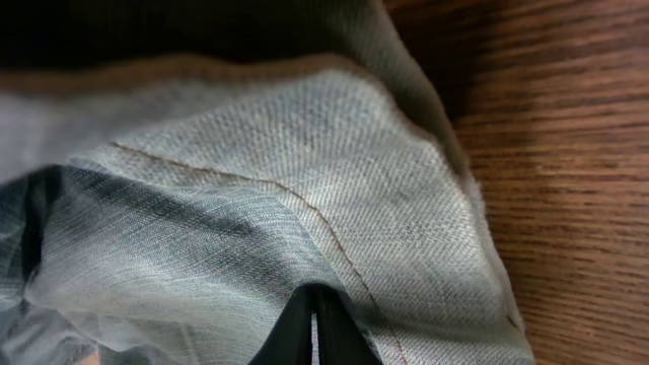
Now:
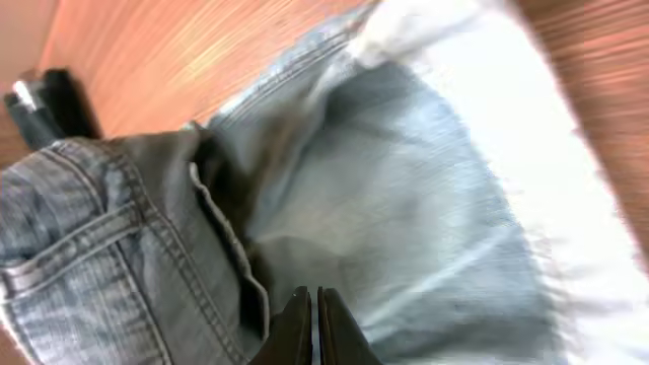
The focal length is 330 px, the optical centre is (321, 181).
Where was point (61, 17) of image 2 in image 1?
out of view
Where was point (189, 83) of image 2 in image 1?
out of view
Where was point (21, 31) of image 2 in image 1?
out of view
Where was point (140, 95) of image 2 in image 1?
out of view
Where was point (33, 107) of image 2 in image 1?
out of view
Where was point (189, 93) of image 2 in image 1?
out of view
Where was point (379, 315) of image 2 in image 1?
out of view
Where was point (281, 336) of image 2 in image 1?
on the gripper
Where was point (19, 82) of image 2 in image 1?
out of view
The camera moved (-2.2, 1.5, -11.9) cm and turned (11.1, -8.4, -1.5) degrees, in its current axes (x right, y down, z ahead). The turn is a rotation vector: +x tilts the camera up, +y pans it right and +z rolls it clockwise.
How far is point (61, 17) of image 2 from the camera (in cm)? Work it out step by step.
Same point in image 1: out of view, so can't triangulate
Estimated depth ~ 42.3 cm
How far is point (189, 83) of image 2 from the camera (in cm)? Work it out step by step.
Same point in image 1: out of view, so can't triangulate
Estimated depth ~ 28.5 cm
